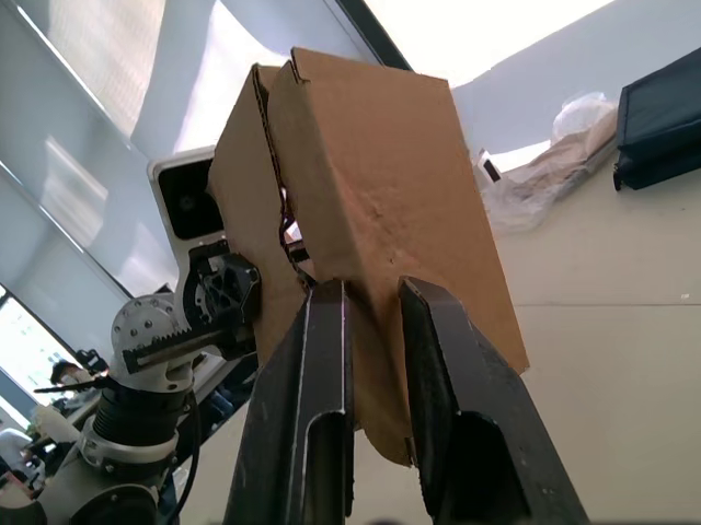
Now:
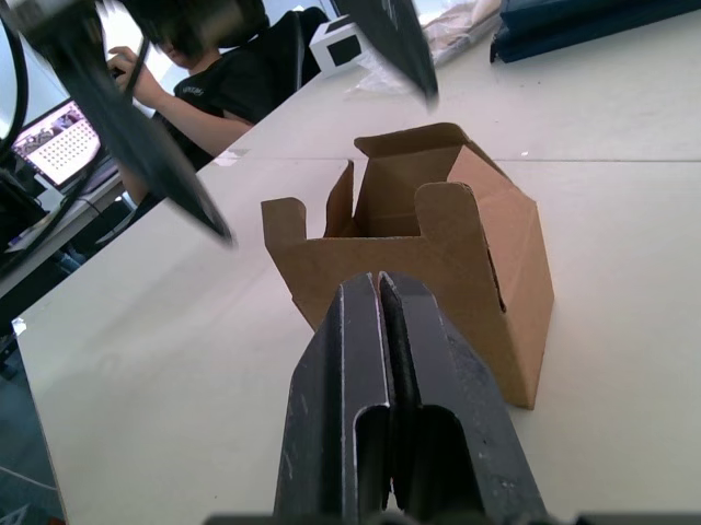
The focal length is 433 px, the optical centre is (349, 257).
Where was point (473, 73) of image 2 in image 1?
[600, 203]
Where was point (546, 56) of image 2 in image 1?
[682, 178]
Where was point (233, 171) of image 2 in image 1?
hidden
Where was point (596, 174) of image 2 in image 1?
out of view
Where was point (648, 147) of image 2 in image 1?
out of view
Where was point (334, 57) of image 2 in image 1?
hidden
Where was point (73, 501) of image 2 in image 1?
out of view
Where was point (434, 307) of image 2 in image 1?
on the gripper
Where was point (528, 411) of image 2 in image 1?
out of view
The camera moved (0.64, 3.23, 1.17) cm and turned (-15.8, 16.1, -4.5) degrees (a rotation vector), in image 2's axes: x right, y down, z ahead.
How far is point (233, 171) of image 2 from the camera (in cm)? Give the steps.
In image 1: hidden, so can't triangulate
Depth: about 63.2 cm
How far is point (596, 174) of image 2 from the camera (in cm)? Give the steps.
In image 1: out of view, so can't triangulate
Depth: about 27.3 cm
